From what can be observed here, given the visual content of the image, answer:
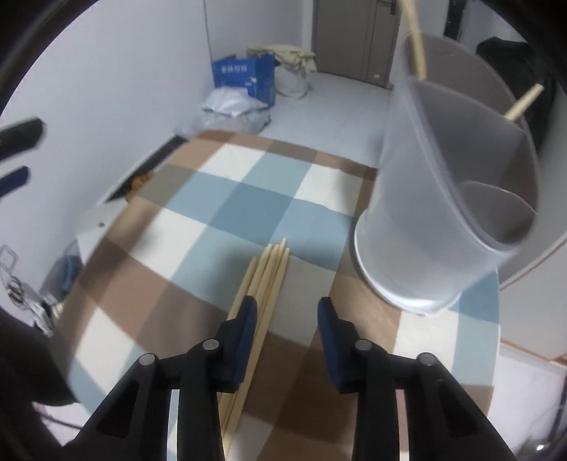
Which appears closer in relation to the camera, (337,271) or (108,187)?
(337,271)

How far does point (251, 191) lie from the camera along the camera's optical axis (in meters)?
0.215

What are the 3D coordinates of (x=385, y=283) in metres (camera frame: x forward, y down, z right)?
(0.144, 0.028, 0.070)

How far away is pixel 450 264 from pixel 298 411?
131mm

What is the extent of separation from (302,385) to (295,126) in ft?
3.905

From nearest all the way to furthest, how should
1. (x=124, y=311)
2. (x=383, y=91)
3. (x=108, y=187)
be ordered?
(x=124, y=311)
(x=108, y=187)
(x=383, y=91)

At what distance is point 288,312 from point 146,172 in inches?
40.96

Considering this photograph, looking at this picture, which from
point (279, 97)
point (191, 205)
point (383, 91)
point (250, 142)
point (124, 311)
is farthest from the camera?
point (383, 91)

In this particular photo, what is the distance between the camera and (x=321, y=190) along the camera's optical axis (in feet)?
0.712

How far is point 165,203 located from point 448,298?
0.277m

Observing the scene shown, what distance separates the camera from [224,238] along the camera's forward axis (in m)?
0.185

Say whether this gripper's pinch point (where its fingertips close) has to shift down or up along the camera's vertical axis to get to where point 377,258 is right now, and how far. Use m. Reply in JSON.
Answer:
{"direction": "up", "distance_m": 0.027}

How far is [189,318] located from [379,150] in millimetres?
1124

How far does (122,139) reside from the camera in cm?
64.8

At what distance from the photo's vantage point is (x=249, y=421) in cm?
11.0

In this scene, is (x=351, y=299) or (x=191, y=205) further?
(x=191, y=205)

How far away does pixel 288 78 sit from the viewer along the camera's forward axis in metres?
1.116

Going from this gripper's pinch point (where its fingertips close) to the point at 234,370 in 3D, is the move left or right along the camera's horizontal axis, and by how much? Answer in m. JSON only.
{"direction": "left", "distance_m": 0.020}

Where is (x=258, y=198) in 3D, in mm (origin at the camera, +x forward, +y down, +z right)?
(210, -46, -30)

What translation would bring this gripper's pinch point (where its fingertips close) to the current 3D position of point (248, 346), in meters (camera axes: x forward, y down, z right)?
(-0.043, 0.008, -0.018)

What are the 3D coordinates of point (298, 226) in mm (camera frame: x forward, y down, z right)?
(193, -16, 9)

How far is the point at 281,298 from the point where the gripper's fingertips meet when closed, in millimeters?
30

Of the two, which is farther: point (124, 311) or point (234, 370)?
point (124, 311)

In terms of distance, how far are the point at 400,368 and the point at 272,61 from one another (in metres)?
1.403

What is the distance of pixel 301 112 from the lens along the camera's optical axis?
1164 millimetres

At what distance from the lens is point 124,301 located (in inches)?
5.80

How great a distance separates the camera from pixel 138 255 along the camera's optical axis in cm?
17.2
